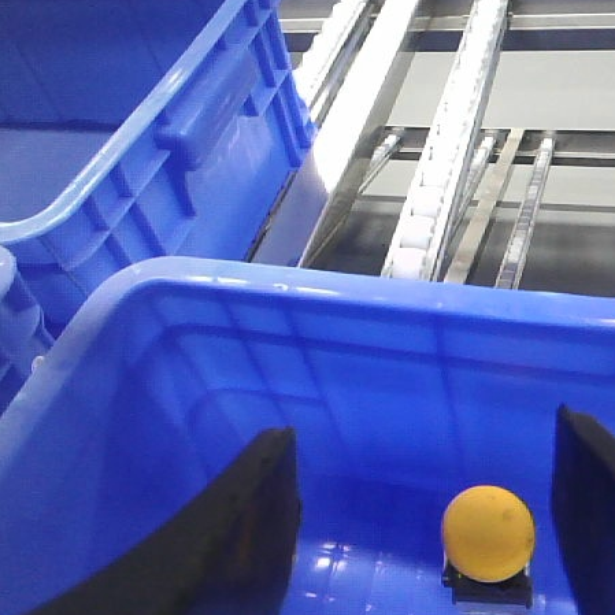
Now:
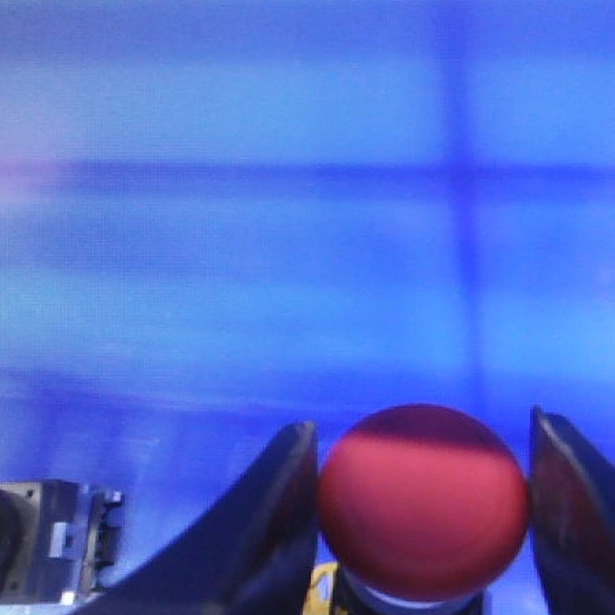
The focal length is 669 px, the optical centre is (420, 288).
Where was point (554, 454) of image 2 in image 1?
on the gripper
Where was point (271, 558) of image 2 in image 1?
on the gripper
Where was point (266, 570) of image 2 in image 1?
on the gripper
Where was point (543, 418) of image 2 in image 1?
on the gripper
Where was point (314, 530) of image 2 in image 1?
on the gripper
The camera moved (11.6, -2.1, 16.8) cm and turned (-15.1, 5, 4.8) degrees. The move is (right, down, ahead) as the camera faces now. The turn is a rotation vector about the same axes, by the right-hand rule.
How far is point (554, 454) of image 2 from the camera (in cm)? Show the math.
In image 1: it moves with the camera, so can't triangulate
Estimated depth ≈ 9.9 cm
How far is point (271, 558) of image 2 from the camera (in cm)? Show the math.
In image 1: it moves with the camera, so can't triangulate
Estimated depth ≈ 8.3 cm
